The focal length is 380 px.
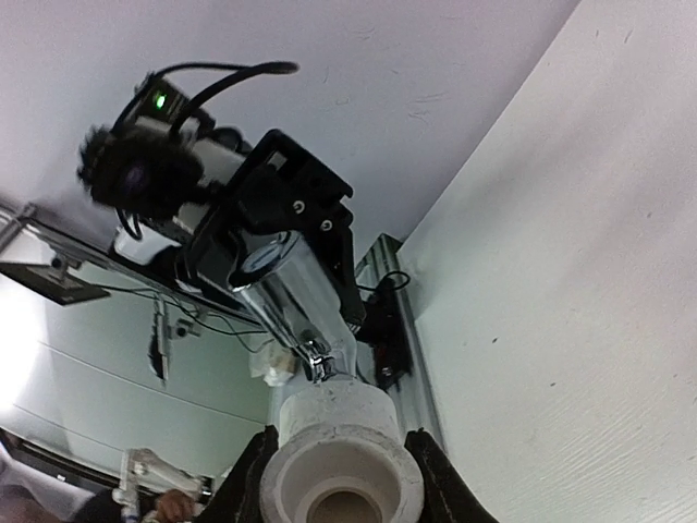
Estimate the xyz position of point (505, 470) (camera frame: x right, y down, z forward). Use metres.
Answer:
(0.163, 0.205, 0.307)

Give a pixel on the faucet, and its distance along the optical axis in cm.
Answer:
(294, 289), 14.6 cm

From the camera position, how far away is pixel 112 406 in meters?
1.782

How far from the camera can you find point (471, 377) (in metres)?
0.411

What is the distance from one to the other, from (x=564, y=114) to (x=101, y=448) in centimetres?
296.0

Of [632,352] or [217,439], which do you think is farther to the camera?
[217,439]

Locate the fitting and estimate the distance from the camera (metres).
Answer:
(339, 458), 0.076 metres

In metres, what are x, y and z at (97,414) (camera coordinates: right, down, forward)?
(-1.488, 0.932, 1.838)

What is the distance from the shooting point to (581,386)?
0.276 metres

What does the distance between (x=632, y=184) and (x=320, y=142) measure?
461mm

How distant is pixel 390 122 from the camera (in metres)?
0.576

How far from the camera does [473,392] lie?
397mm

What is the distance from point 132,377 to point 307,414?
76.52 inches

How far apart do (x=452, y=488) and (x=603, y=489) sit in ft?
0.902

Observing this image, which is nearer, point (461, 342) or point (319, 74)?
point (461, 342)

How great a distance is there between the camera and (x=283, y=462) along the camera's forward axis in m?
0.073

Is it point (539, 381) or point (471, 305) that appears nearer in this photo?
point (539, 381)

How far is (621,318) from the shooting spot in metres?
0.263

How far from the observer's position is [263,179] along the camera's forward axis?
176mm
